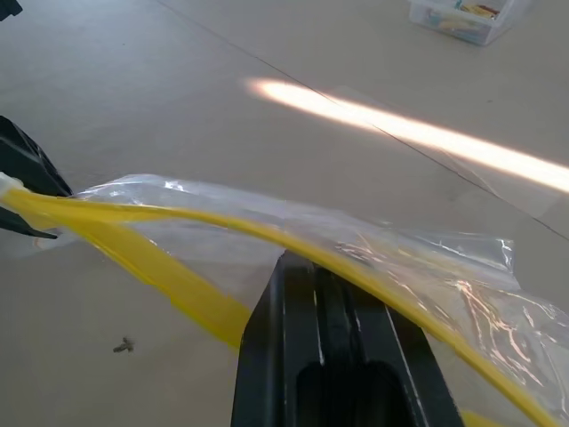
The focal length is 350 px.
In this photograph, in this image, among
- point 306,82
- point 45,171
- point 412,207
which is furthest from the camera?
point 306,82

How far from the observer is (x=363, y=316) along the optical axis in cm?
6.3

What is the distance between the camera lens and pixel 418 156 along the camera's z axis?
24.3cm

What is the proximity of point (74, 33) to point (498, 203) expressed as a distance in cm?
43.7

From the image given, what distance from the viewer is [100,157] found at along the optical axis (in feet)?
0.786

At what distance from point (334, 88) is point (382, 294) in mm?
263

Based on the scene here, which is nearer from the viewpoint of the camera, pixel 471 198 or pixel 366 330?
pixel 366 330

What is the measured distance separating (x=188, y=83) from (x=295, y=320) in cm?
29.0

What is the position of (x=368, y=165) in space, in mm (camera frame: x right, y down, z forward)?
(59, -34, 237)

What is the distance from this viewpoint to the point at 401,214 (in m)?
0.209

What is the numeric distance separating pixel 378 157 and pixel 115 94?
8.79 inches

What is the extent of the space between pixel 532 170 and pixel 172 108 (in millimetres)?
265

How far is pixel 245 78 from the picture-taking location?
308 millimetres

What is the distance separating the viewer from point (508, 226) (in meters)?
0.203

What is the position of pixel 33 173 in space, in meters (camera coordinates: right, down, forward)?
(-0.105, -0.018, 0.146)

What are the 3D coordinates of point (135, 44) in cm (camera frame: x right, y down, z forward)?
(-15.0, -17.5, 35.4)

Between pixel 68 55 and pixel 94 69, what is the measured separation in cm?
4.7

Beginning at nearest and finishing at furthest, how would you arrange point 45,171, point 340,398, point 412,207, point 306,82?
point 340,398 < point 45,171 < point 412,207 < point 306,82

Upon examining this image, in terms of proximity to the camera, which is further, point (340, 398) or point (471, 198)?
point (471, 198)

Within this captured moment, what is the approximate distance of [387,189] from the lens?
22.2 centimetres

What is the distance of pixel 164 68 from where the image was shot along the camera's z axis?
32.1 cm

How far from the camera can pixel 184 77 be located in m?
0.310

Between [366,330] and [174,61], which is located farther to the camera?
[174,61]
